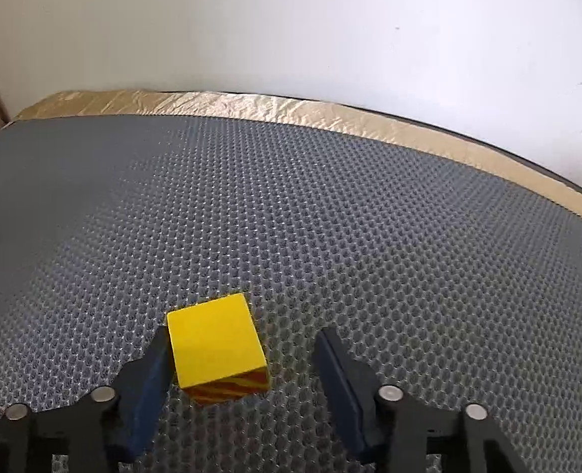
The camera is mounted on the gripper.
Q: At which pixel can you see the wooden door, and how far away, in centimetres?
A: I can't spot any wooden door.
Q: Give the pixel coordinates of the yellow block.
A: (217, 345)
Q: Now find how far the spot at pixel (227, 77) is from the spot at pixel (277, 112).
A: 9 cm.
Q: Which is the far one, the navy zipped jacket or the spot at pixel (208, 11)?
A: I can't answer that: there isn't a navy zipped jacket in the photo.
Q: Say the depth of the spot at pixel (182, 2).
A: 26 cm.
